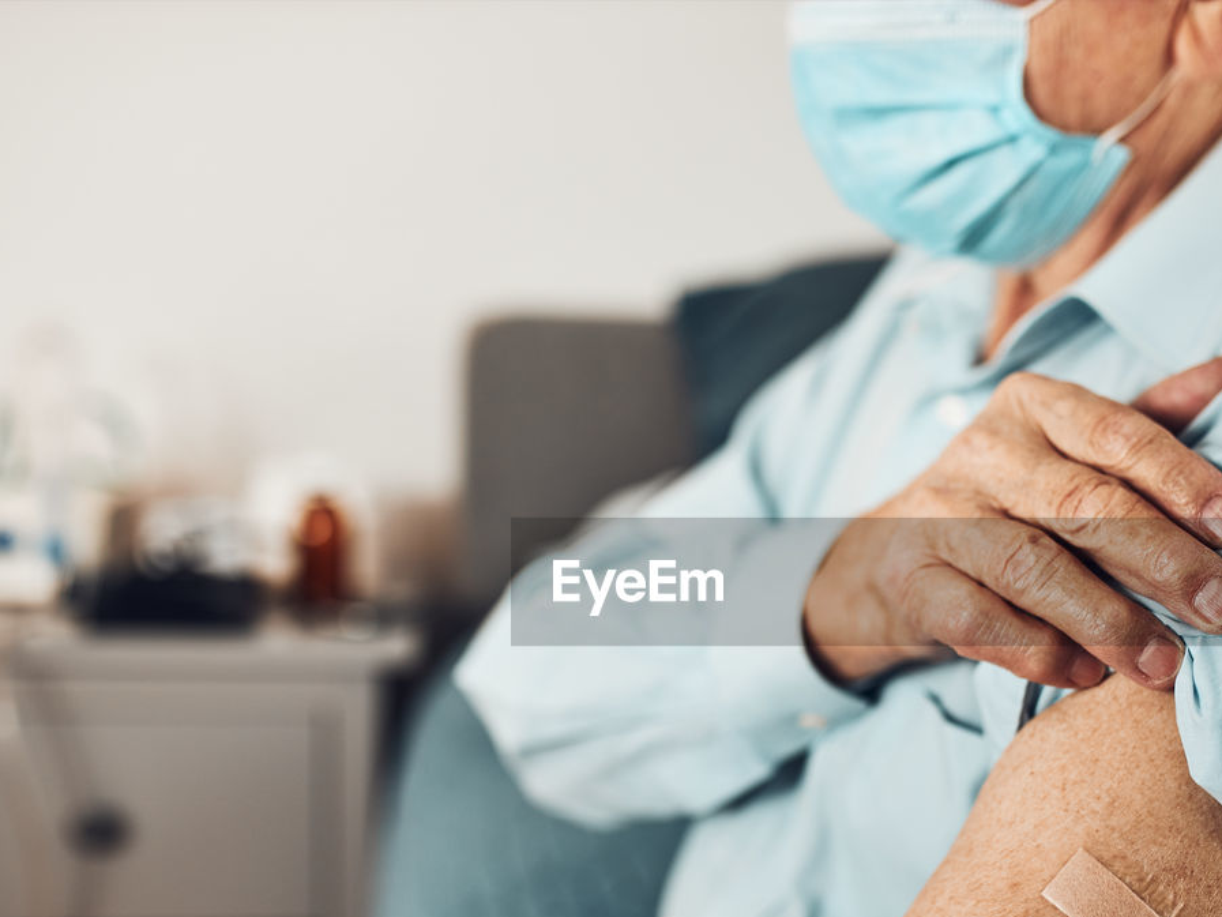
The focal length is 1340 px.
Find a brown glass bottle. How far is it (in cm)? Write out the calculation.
Pixel: (322, 555)
Endpoints: (319, 608), (322, 492)
Span in the image = √((322 − 319)² + (608 − 492)²) = 116 px
Actual span ≈ 8.6 cm
Distance from the camera = focal length × actual span ÷ span in the image = 1340 × 8.6 ÷ 116 = 99.3 cm
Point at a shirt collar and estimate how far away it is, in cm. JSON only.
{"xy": [1179, 235], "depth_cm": 46.8}
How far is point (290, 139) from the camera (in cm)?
107.9
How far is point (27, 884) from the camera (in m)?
0.890
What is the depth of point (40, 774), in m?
0.884
